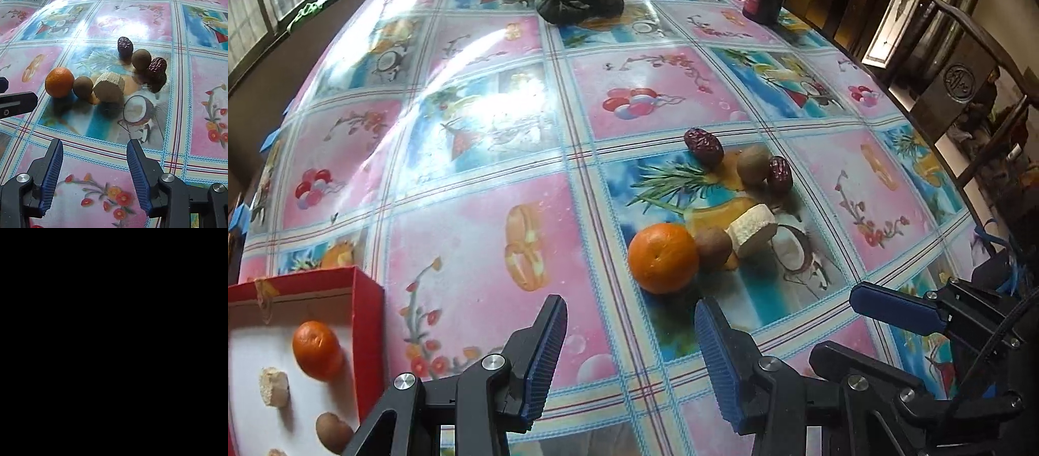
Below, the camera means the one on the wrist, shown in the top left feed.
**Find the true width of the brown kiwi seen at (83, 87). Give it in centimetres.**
2.1 cm

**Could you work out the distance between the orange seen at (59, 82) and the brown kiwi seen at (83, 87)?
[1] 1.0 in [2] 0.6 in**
[1] 1.0 in

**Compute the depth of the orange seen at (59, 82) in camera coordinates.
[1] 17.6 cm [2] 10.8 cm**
[1] 17.6 cm

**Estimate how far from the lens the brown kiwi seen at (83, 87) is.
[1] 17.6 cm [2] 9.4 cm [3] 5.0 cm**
[1] 17.6 cm

